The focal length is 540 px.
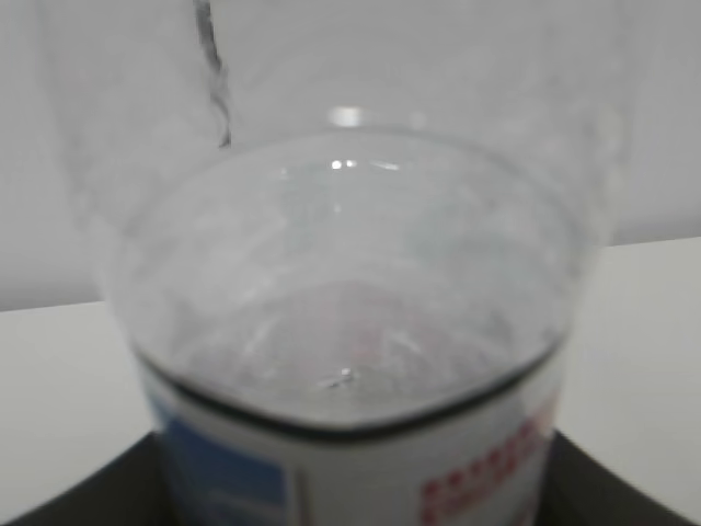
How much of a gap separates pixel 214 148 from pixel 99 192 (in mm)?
71

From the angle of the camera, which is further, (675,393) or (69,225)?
(69,225)

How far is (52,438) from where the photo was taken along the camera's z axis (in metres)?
0.248

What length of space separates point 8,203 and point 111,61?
0.110m

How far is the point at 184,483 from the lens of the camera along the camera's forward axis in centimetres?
7.6

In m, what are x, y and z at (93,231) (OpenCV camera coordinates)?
(-0.155, -0.008, 0.327)

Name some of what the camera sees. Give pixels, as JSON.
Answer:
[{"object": "bottle", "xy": [351, 253]}]

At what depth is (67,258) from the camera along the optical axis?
0.341m

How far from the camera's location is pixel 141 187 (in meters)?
0.321

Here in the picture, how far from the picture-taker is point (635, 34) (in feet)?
1.057

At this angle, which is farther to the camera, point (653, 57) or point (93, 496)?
point (653, 57)

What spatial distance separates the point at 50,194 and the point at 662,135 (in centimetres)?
38.4

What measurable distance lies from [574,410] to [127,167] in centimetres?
27.0

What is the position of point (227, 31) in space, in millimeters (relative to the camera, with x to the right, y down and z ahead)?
(-67, -116, 294)

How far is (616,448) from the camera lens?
0.750 ft

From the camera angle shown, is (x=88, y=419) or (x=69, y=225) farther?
(x=69, y=225)

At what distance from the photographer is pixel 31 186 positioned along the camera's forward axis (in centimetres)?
31.7

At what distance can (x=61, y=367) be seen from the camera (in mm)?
293
